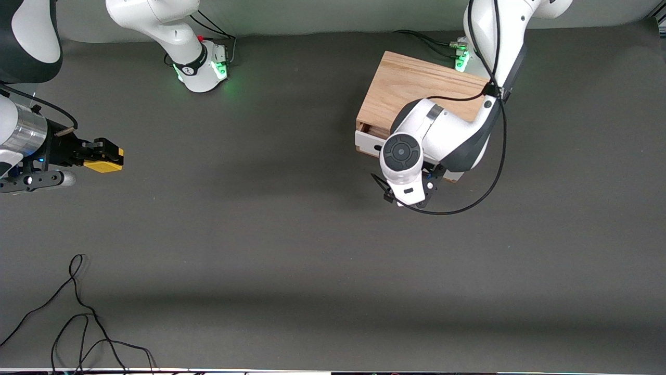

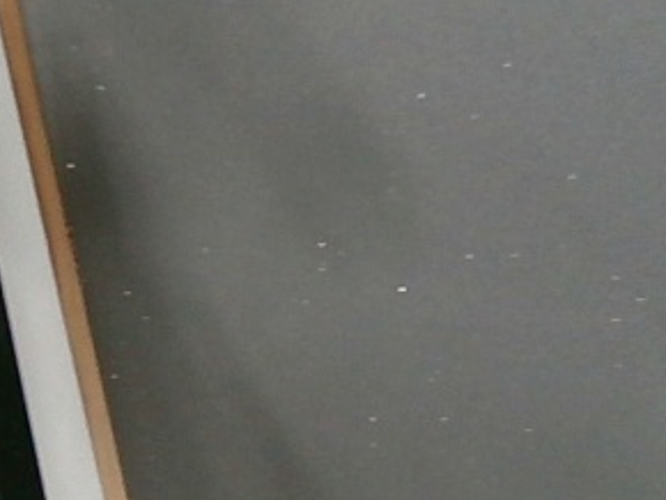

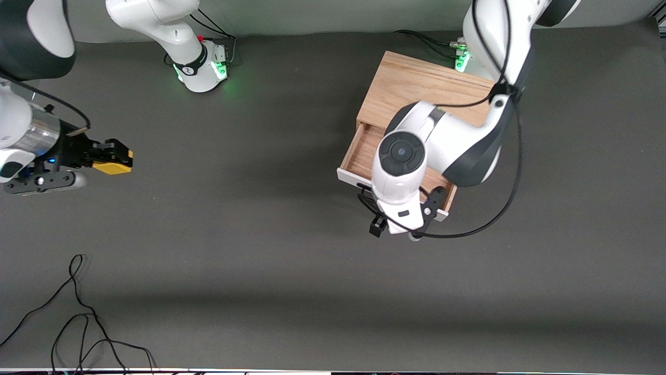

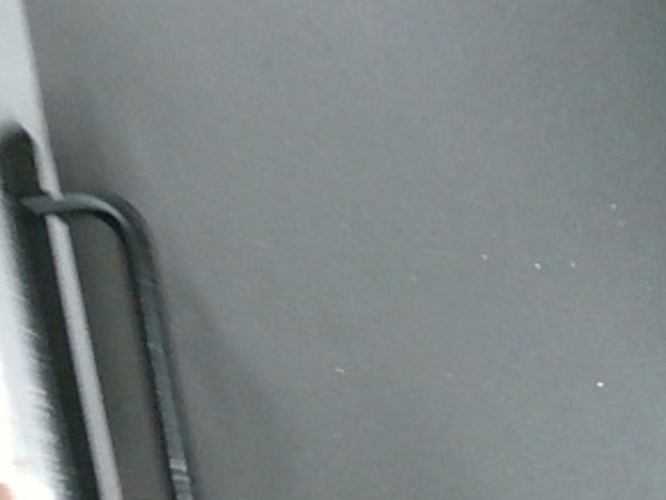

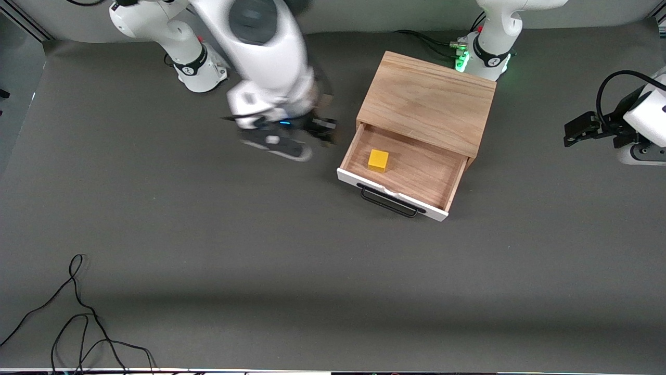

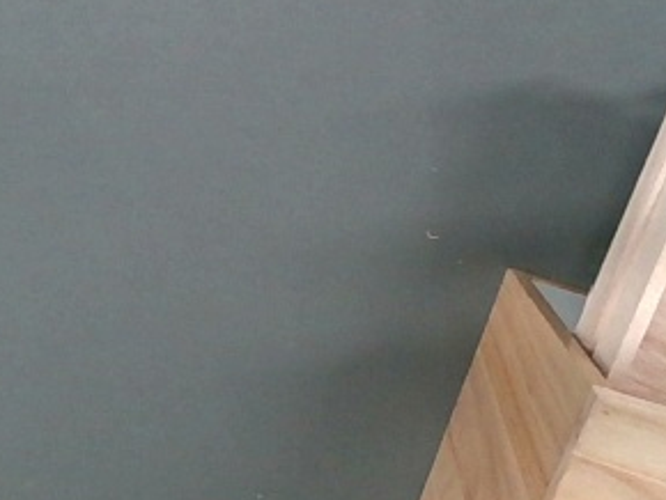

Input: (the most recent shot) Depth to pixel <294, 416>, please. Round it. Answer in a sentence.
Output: The depth is 63 centimetres.
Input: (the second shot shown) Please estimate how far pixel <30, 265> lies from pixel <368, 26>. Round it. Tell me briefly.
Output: Straight line: 13 centimetres.
